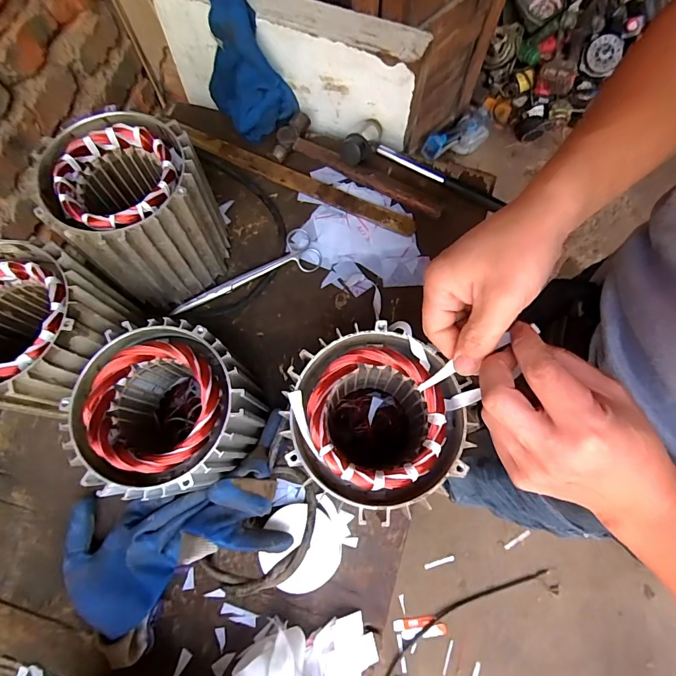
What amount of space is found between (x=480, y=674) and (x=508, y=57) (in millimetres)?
1778

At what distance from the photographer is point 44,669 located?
1.200 feet

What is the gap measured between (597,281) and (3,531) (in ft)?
2.06

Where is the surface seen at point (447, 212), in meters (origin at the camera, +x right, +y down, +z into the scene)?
(0.138, -0.159, 0.518)

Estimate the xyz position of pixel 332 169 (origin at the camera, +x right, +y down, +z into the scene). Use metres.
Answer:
(-0.007, -0.225, 0.545)

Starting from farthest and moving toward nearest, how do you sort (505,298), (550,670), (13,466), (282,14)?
1. (550,670)
2. (282,14)
3. (13,466)
4. (505,298)

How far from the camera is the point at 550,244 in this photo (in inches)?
9.87

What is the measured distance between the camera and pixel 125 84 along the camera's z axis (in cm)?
65.5

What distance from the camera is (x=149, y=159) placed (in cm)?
40.8

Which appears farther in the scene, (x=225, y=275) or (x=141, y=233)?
(x=225, y=275)

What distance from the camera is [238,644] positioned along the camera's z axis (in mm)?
381

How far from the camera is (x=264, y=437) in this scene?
0.41m

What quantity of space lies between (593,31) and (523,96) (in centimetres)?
22.4

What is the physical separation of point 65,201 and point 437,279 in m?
0.32

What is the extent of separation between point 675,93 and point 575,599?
124.5 cm

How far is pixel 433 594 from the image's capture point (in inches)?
44.23

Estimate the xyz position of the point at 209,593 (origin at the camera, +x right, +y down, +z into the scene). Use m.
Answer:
(-0.124, 0.248, 0.397)

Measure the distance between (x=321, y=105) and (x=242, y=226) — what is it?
0.20 meters

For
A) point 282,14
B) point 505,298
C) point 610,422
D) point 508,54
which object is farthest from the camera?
point 508,54

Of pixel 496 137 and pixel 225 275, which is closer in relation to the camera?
pixel 225 275

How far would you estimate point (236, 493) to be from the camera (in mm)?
370

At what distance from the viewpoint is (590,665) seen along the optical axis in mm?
1050
